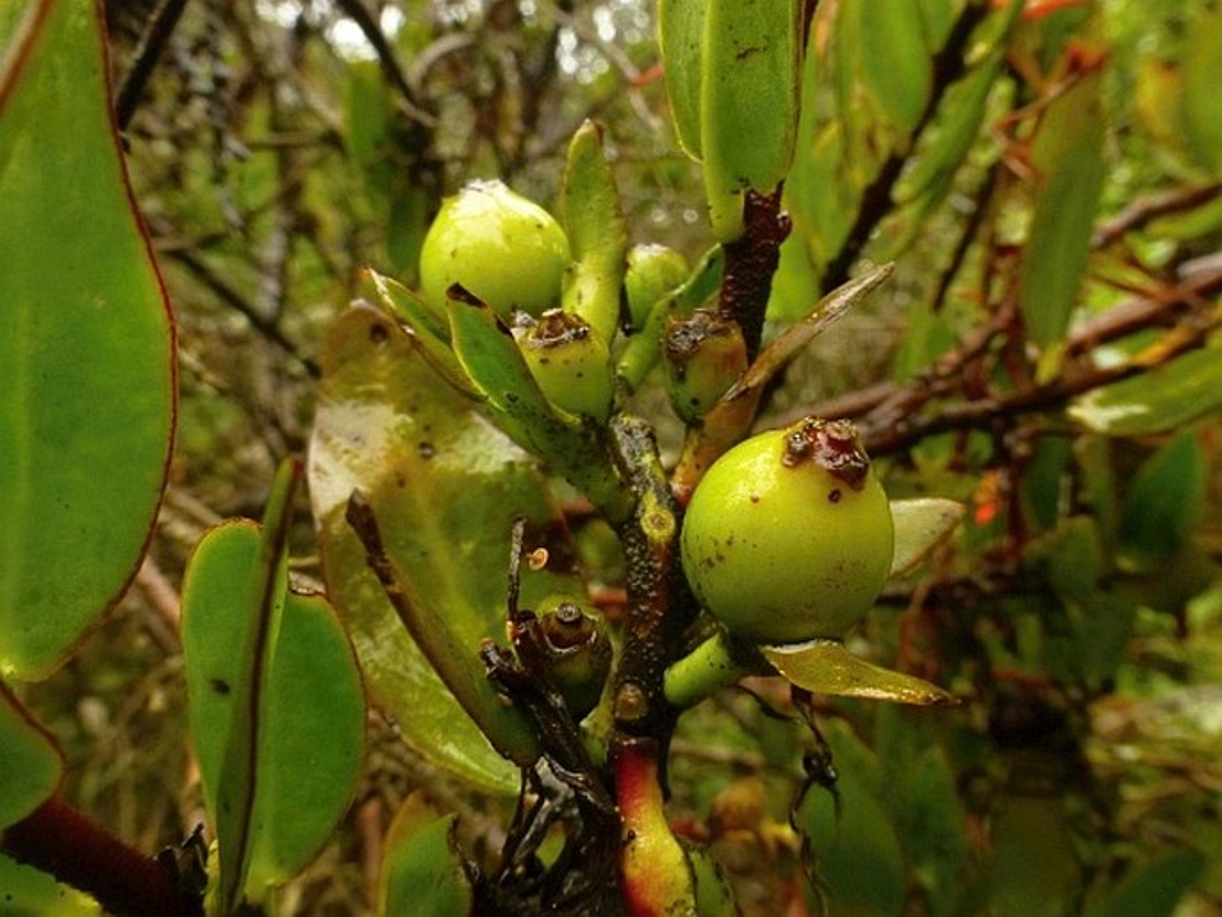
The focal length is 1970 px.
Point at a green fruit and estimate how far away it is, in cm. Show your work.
Position in the image: (789, 534)
Endpoints: (744, 637), (839, 421)
Size in pixels = √((839 − 744)² + (637 − 421)²) = 236 px
Actual size ≈ 1.3 cm
Distance from the camera = focal length × actual size / size in pixels = 1970 × 1.3 / 236 = 10.9 cm
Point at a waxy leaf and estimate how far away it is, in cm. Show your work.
Position in the image: (423, 528)
Endpoints: (373, 311), (480, 785)
Size in pixels = √((480 − 373)² + (785 − 311)²) = 486 px
Actual size ≈ 3.4 cm
Distance from the camera = focal length × actual size / size in pixels = 1970 × 3.4 / 486 = 13.8 cm
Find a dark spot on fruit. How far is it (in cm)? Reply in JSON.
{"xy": [828, 450], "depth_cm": 10.8}
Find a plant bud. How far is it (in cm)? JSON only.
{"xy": [575, 652], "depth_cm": 11.5}
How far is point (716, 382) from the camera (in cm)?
12.2
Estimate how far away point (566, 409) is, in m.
0.12
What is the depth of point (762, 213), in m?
0.12
